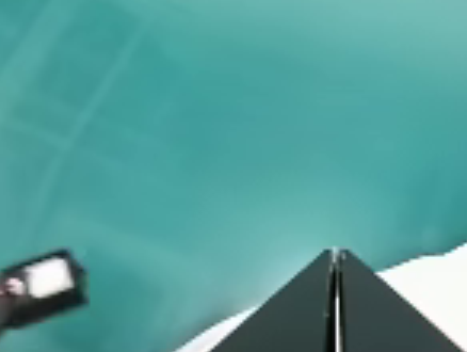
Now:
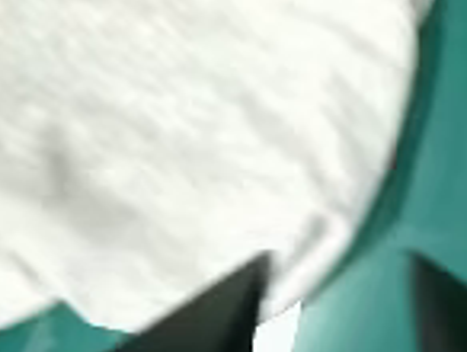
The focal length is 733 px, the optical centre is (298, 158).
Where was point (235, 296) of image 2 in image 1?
on the gripper
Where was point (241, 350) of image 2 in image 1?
on the gripper
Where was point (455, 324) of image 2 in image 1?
on the gripper
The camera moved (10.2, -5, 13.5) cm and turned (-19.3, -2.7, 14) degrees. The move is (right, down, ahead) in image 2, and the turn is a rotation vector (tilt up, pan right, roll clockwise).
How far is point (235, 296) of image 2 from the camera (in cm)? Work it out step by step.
In image 1: it moves with the camera, so can't triangulate
Depth by eye ≈ 14.0 cm
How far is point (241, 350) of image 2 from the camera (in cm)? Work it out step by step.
In image 1: it moves with the camera, so can't triangulate
Depth by eye ≈ 13.9 cm
